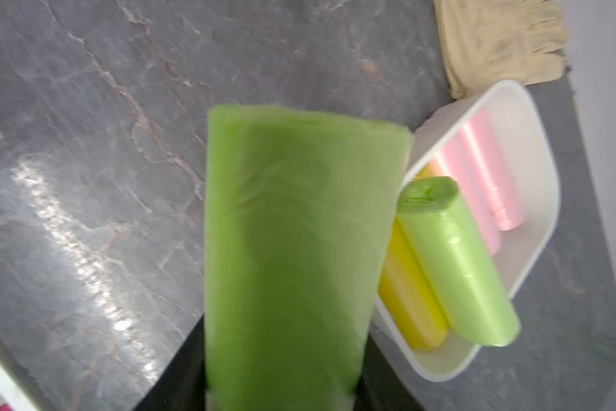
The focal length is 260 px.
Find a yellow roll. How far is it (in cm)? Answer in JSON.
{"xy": [404, 290], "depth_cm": 21.2}
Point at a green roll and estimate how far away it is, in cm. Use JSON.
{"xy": [435, 217], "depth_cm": 17.9}
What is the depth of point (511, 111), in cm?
25.1
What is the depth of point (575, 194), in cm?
41.4
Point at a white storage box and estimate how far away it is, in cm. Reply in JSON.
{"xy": [507, 100], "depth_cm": 24.7}
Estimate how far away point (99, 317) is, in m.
0.17
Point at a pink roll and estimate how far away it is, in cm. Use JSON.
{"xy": [486, 160], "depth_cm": 25.2}
